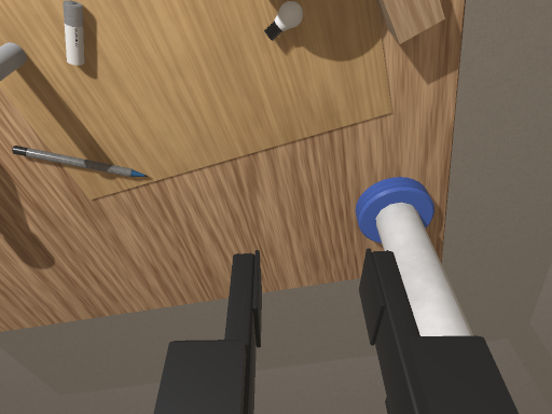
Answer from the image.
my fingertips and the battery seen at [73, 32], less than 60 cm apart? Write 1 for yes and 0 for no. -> 1
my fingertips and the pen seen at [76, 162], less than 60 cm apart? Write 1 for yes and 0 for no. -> 1
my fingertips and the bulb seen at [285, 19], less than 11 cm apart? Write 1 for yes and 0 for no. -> 0
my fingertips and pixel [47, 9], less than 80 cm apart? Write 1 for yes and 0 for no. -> 1
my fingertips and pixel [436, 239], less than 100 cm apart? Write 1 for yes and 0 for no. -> 1
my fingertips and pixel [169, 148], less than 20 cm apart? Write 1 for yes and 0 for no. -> 0
